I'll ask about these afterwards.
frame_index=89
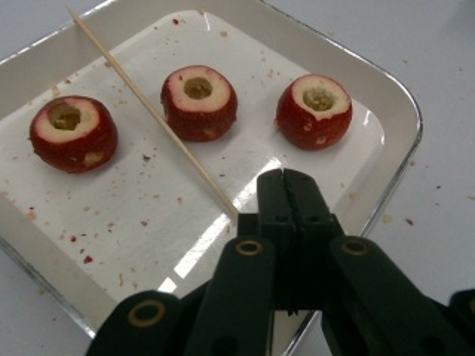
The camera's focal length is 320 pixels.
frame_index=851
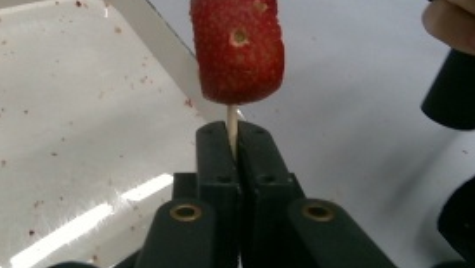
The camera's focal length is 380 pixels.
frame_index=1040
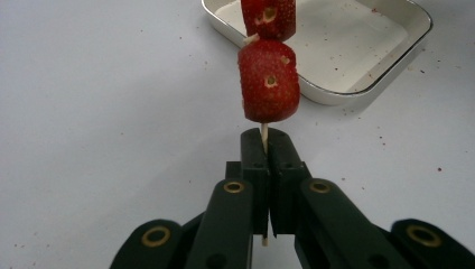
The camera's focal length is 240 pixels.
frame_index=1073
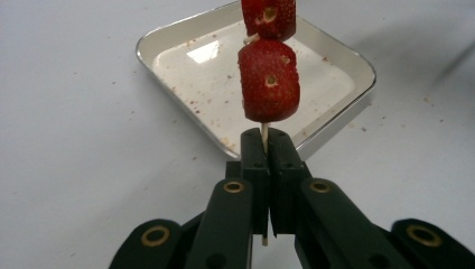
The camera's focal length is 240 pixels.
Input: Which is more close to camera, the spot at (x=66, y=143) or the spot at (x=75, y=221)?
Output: The spot at (x=75, y=221)
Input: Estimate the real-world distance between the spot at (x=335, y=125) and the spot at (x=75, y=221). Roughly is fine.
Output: About 167 millimeters
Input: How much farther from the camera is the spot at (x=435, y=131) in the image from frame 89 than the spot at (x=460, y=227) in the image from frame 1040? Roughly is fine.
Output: 28 millimeters
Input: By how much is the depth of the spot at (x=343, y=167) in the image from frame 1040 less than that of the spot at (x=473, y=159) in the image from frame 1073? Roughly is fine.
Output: 34 millimeters
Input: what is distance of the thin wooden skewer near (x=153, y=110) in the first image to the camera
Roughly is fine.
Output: About 142 millimeters
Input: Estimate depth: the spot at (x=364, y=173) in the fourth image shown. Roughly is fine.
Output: About 159 millimeters
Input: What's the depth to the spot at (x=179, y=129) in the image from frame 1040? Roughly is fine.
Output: About 147 millimeters
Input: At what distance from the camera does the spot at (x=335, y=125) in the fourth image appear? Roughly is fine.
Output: About 169 millimeters
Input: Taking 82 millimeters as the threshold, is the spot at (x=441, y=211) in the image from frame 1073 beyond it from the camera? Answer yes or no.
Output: Yes
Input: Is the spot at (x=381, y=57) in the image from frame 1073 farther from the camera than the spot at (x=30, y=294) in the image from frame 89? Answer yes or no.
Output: Yes
